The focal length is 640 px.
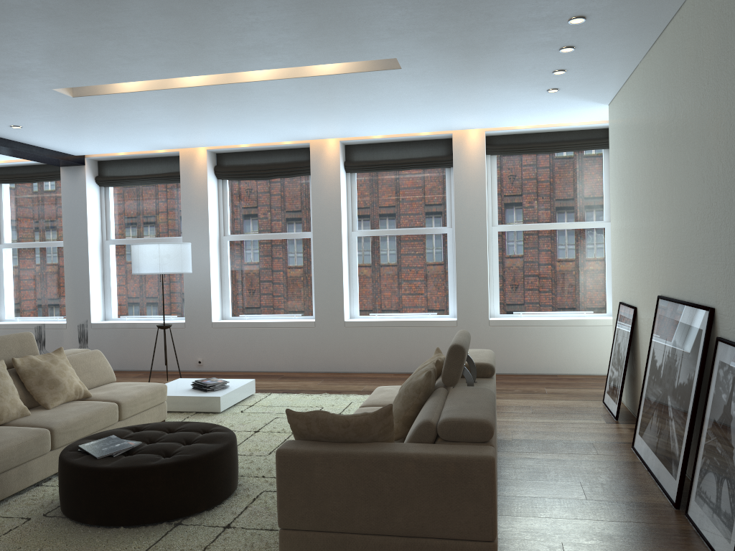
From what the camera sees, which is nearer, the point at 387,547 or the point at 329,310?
the point at 387,547

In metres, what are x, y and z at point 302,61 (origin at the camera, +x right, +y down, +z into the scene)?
(-0.50, -1.65, 4.90)

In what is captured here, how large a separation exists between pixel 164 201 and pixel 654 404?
7.09 m

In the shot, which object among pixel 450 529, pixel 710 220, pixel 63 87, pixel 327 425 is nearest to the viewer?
pixel 450 529

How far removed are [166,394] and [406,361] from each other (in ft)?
10.7

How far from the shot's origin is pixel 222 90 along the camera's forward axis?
18.5ft

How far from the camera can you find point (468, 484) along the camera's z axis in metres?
2.77

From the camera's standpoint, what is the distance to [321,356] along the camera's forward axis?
327 inches

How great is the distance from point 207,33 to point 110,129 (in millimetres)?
3400

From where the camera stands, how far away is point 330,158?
27.0 feet

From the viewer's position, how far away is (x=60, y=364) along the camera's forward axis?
5121mm

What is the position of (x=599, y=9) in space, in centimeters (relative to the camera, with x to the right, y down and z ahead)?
(147, -168, 402)

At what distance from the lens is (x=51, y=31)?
4139 mm

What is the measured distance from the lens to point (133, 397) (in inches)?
209

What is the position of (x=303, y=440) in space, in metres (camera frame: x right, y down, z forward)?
(-0.31, 0.80, 3.07)

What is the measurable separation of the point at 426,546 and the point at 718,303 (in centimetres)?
205

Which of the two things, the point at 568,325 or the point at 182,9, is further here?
the point at 568,325

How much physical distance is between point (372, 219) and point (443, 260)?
109 centimetres

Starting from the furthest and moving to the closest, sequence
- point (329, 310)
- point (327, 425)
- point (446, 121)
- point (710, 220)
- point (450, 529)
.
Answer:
point (329, 310), point (446, 121), point (710, 220), point (327, 425), point (450, 529)

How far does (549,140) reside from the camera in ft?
26.1

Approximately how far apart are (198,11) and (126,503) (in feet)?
9.50

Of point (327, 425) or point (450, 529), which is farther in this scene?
point (327, 425)

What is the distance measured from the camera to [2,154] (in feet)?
26.0
